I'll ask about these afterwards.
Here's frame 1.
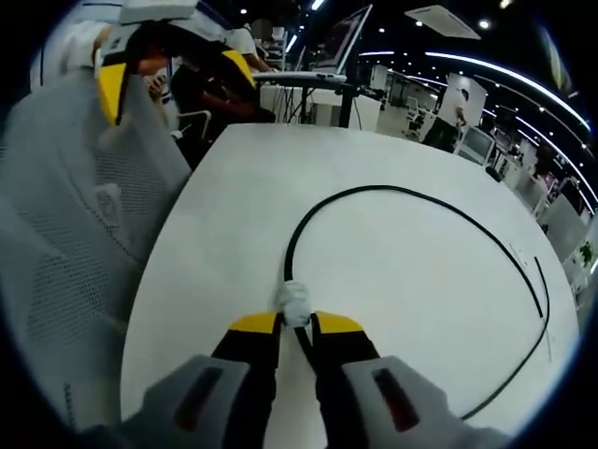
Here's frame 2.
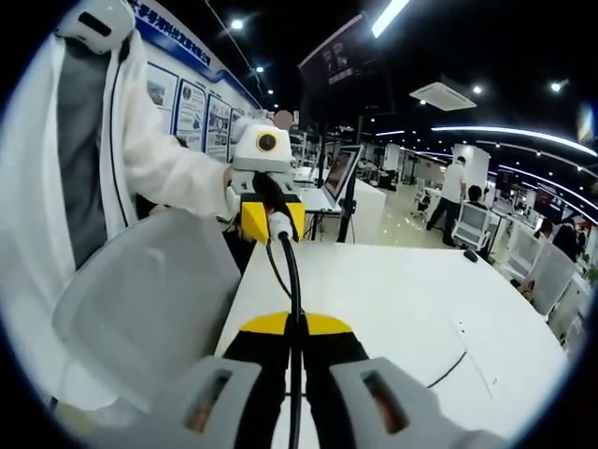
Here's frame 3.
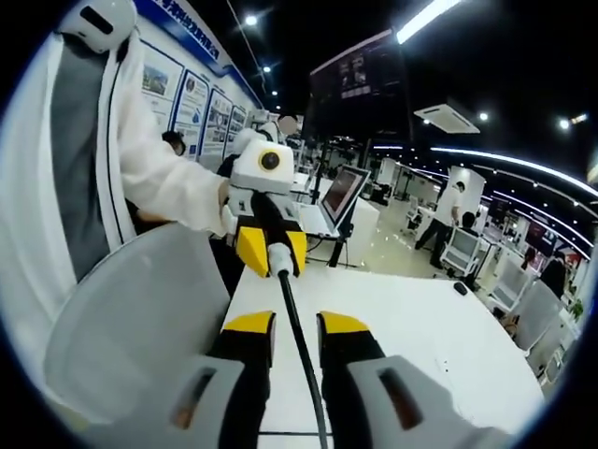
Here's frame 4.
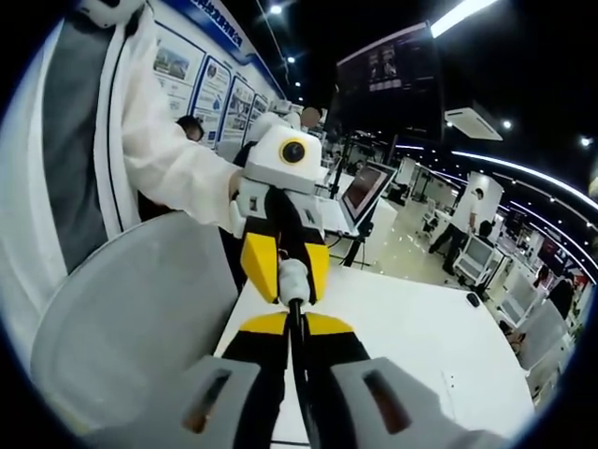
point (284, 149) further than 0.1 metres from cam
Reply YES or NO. YES
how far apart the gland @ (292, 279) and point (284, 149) 0.126 metres
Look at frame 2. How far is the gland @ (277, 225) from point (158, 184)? 0.282 metres
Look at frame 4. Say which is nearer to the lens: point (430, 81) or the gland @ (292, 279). The gland @ (292, 279)
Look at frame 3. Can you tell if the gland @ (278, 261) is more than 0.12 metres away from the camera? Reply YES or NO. YES
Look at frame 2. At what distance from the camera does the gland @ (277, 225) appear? 0.172 metres
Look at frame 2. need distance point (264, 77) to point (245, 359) 4.500 metres
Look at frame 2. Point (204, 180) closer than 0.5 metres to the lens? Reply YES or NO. YES
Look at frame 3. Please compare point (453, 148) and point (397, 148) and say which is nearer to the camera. Point (453, 148)
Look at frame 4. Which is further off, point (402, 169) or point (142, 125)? Point (402, 169)
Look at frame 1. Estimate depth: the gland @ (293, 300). 0.125 metres
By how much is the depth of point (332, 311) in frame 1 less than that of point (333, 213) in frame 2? 0.566 metres
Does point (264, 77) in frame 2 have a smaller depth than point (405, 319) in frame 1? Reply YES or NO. NO
